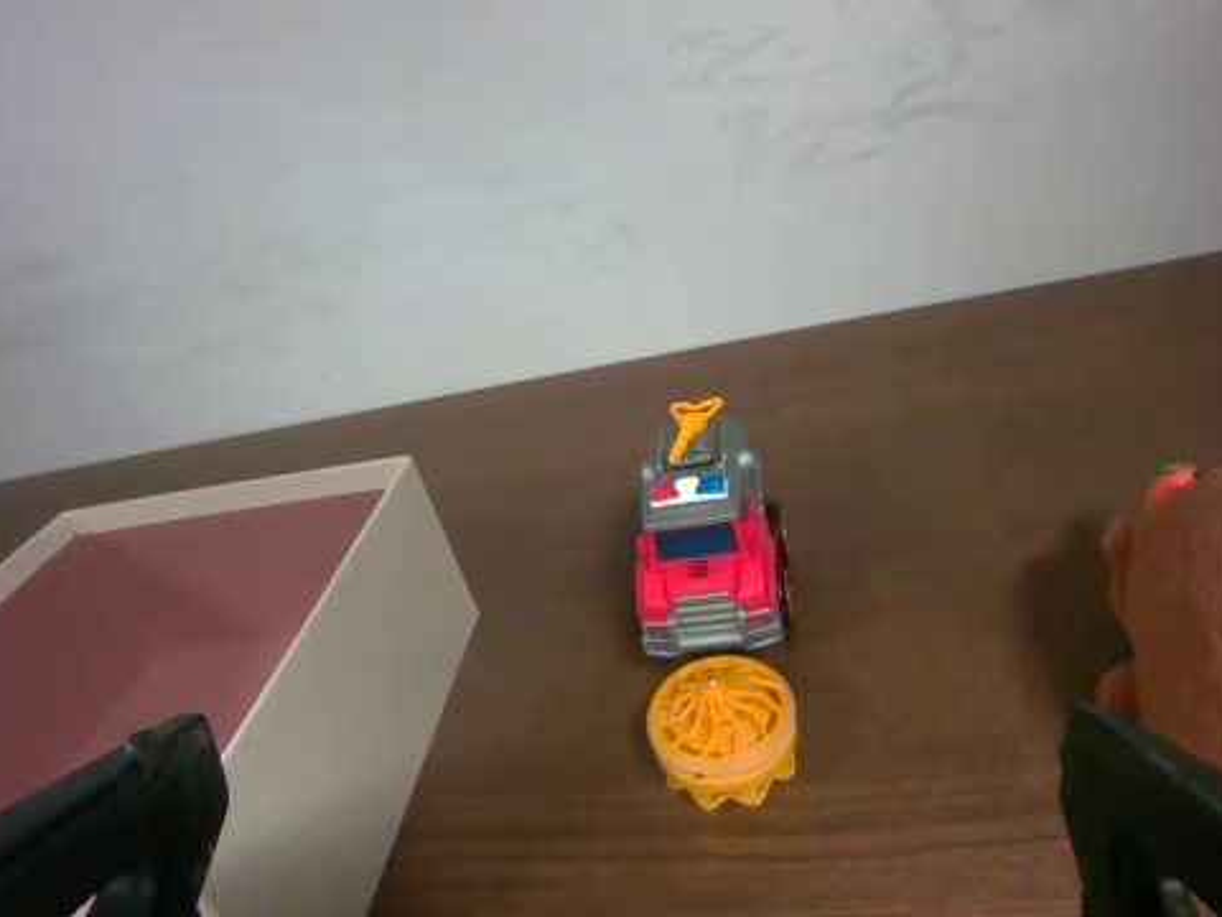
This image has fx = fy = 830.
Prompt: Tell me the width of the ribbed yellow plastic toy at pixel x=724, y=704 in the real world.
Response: 1.9 inches.

